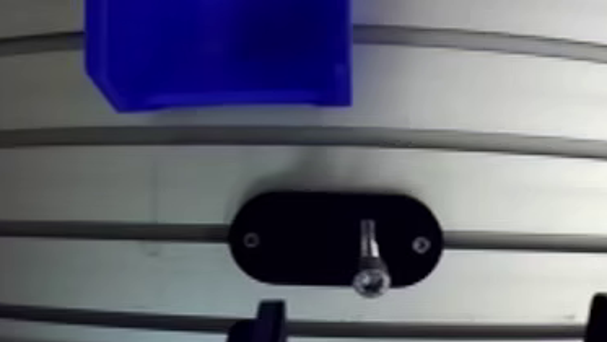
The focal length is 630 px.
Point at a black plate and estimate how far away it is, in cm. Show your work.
Pixel: (287, 238)
Edges: (228, 239), (441, 239)
Span in pixels = 441 - 228 = 213 px
Real span: about 10.4 cm
Depth = focal length * real span / span in pixels = 630 * 10.4 / 213 = 30.8 cm
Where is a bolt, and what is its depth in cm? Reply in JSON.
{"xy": [366, 258], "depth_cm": 26.9}
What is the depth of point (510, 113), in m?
0.294
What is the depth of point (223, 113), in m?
0.300
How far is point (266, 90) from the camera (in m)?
0.267
